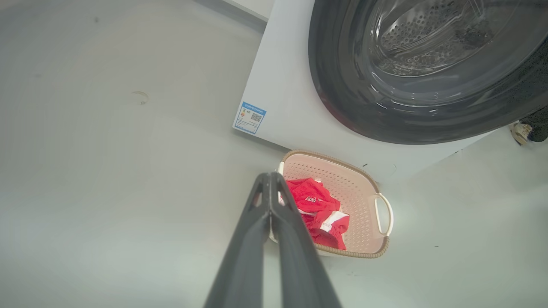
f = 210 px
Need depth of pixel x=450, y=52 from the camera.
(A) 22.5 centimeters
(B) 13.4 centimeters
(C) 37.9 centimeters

(C) 37.9 centimeters

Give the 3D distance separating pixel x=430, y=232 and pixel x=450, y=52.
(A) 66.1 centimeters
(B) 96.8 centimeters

(A) 66.1 centimeters

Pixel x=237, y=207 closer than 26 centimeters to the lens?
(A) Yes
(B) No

(B) No

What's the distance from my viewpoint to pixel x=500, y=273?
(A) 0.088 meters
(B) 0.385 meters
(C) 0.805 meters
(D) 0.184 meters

(C) 0.805 meters

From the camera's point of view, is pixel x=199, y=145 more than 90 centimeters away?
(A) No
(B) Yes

(A) No

